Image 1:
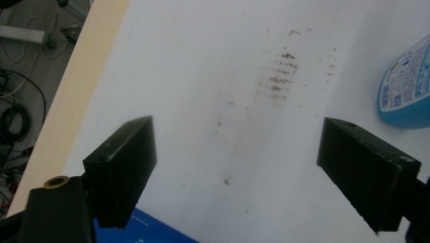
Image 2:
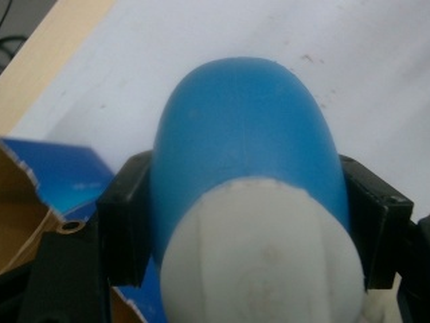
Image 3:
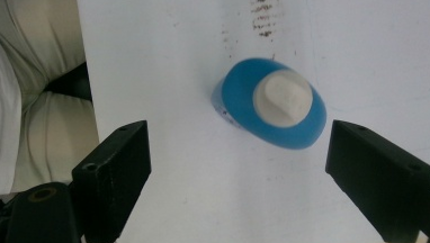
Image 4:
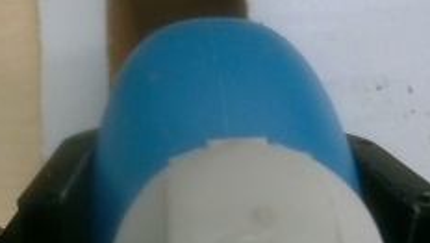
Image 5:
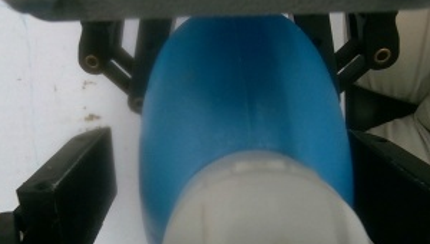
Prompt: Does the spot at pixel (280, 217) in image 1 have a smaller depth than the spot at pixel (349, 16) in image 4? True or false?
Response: True

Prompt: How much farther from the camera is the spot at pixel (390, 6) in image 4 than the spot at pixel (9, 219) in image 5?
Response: 38.1 centimetres

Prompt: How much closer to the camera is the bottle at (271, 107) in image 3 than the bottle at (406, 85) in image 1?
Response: 5.8 centimetres

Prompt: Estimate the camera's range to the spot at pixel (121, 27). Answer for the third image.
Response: 31.5 centimetres

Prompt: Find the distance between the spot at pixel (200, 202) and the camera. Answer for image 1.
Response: 28.5 centimetres

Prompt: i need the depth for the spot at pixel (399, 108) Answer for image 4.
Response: 44.1 centimetres

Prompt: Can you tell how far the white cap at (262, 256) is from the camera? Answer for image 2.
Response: 5.5 centimetres

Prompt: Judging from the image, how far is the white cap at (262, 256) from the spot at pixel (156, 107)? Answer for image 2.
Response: 37.6 centimetres

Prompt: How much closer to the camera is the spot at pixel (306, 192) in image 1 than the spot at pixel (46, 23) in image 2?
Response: 20.0 centimetres

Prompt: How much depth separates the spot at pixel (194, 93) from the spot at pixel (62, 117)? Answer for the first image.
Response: 7.1 centimetres

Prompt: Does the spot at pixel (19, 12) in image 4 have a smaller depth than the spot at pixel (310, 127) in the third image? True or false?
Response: False

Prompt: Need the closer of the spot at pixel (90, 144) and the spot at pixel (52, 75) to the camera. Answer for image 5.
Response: The spot at pixel (90, 144)

